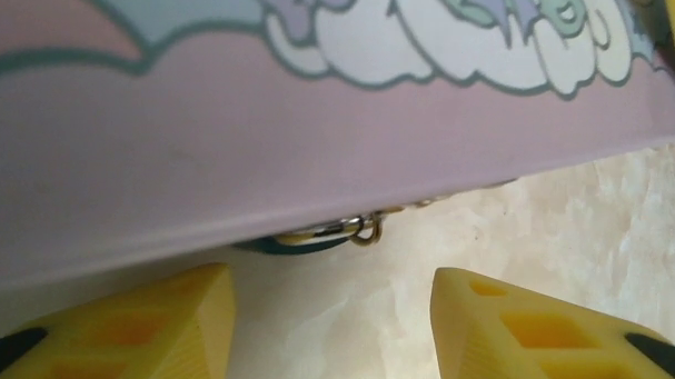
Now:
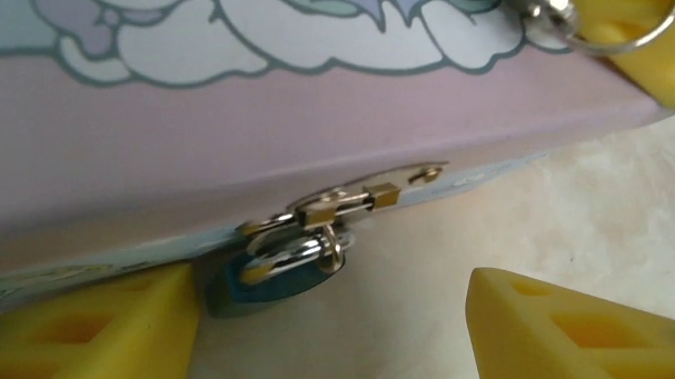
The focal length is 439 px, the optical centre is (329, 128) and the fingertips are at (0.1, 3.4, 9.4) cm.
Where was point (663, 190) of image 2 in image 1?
[583, 184]
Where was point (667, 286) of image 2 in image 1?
[567, 257]
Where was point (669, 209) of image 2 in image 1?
[585, 200]
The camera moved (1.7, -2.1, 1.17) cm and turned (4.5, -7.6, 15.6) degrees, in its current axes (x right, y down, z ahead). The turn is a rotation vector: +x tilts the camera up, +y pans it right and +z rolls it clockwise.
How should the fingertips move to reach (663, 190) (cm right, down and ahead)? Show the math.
Same point in image 1: (583, 184)
Lens distortion: small
Corrected for the turn = (583, 184) rotated by (-4.5, 7.6, -15.6) degrees = (681, 140)
Disparity in y = 140 - 190 = -50 px
Pixels from centre = 140 - 128 = 12 px
Depth = (focal length * move down - pixels from centre * move ahead) / disparity = (439 * (-2.1) - 12 * 1.17) / (-50) = (-921.9 - 14.04) / (-50) = -935.94 / (-50) = 18.7 cm
Right of the camera ≈ 14.4 cm
Down from the camera ≈ 2.7 cm
From the fingertips = (right, down, depth) - fingertips = (14.4, 2.7, 18.7) - (0.1, 3.4, 9.4) = (14.3, -0.7, 9.3) cm
Between the fingers? no
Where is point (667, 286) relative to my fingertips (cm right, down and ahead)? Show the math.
Same point in image 1: (567, 257)
Lens distortion: small
Corrected for the turn = (567, 257) rotated by (-4.5, 7.6, -15.6) degrees = (690, 223)
Disparity in y = 223 - 286 = -63 px
Pixels from centre = 223 - 128 = 95 px
Depth = (focal length * move down - pixels from centre * move ahead) / disparity = (439 * (-2.1) - 95 * 1.17) / (-63) = (-921.9 - 111.15) / (-63) = -1033.05 / (-63) = 16.4 cm
Right of the camera ≈ 12.8 cm
Down from the camera ≈ 6.0 cm
From the fingertips = (right, down, depth) - fingertips = (12.8, 6.0, 16.4) - (0.1, 3.4, 9.4) = (12.7, 2.6, 7.0) cm
Between the fingers? no
